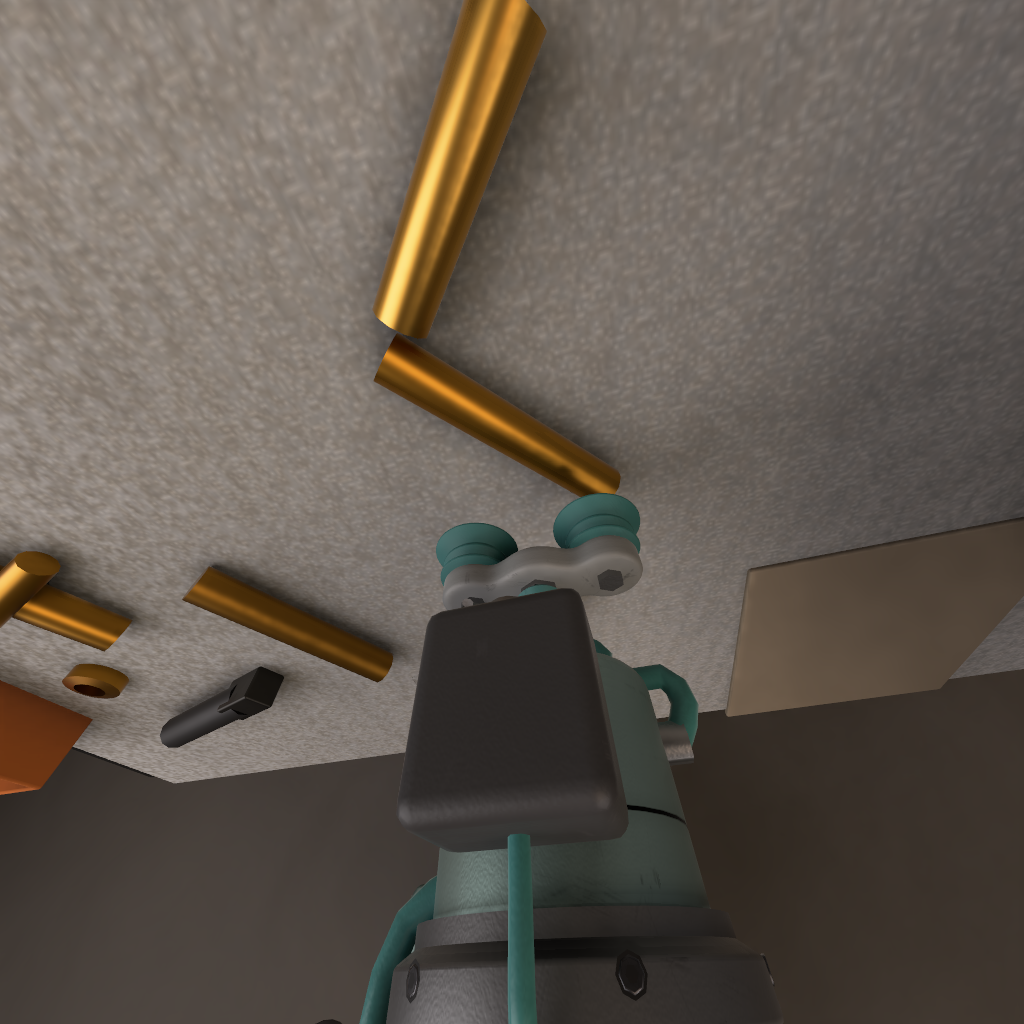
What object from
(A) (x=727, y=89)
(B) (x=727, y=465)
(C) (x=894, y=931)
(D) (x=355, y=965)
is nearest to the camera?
(A) (x=727, y=89)

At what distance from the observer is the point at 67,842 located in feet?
4.177

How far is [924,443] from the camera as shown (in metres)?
0.186

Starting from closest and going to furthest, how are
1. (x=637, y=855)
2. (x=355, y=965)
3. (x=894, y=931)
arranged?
(x=637, y=855), (x=894, y=931), (x=355, y=965)

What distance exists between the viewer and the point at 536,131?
0.375 ft

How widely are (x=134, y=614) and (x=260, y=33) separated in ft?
1.011

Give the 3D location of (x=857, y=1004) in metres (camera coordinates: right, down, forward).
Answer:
(0.580, 0.827, 0.660)

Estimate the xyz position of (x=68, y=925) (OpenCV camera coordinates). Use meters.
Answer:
(-1.231, 1.148, 1.091)

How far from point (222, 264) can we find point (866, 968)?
1.258 metres

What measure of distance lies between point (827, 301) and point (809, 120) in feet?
0.185

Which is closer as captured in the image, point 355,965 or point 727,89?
point 727,89

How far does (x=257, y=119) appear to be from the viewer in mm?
112

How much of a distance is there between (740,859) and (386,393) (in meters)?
1.147

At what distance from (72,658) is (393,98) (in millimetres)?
412

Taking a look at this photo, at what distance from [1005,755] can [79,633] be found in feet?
4.888

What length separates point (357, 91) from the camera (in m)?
0.108

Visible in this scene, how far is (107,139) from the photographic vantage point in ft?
0.373

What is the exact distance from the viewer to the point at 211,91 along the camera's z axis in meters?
0.108

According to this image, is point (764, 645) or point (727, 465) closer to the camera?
point (727, 465)

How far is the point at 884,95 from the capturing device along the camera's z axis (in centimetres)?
11.1

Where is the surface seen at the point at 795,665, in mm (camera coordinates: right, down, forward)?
(227, 123, 314)

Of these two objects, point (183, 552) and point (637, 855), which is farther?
point (183, 552)

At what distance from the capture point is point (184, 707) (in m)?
0.347
